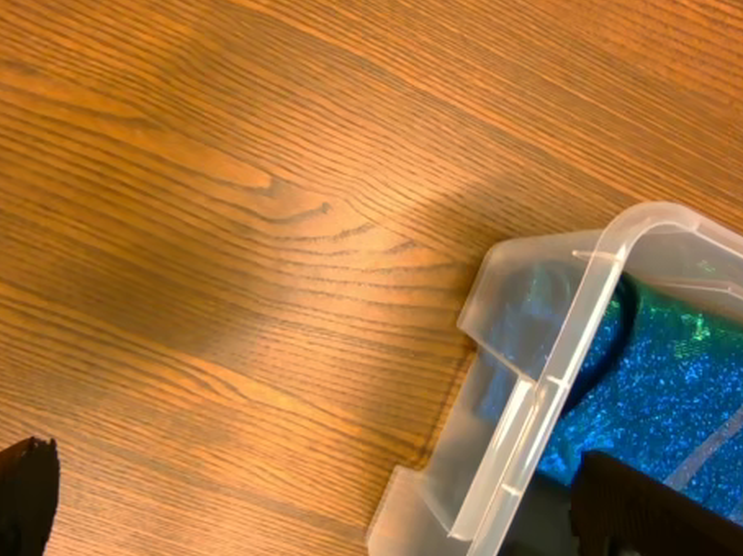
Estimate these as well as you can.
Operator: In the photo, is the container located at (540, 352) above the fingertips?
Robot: yes
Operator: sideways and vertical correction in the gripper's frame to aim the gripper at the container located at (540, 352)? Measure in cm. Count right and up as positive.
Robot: 10.1, -5.8
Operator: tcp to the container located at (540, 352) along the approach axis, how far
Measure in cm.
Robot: 12.6
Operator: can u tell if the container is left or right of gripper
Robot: right
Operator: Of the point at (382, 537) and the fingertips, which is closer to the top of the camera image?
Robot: the fingertips
